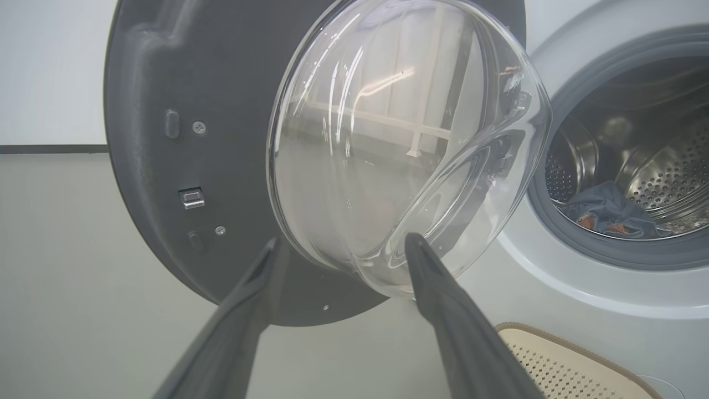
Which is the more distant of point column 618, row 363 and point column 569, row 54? point column 618, row 363
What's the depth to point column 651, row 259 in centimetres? 40.7 cm
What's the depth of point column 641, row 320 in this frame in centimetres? 42.9 cm
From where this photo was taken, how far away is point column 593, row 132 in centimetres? 66.1 cm
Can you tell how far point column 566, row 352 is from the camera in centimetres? 49.9 cm
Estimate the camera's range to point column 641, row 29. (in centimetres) 32.0 cm
